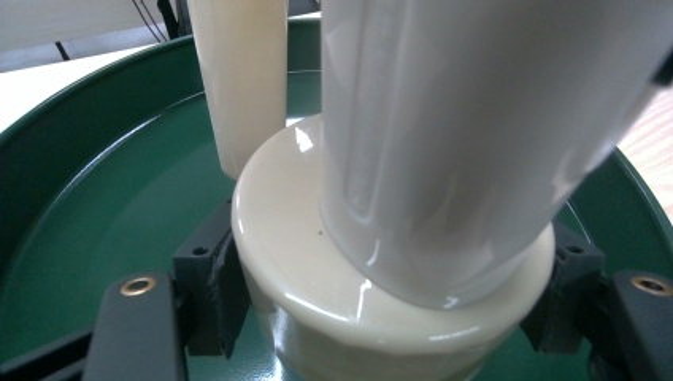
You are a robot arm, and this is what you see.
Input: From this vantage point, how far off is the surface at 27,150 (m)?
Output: 0.176 meters
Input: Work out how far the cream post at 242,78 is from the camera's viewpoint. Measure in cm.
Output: 7.8 centimeters
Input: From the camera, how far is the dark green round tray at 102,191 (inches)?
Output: 8.0 inches
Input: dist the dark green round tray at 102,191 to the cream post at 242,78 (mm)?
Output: 174 millimeters
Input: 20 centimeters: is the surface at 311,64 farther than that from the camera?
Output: yes
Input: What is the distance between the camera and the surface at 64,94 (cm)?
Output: 19.1 centimeters
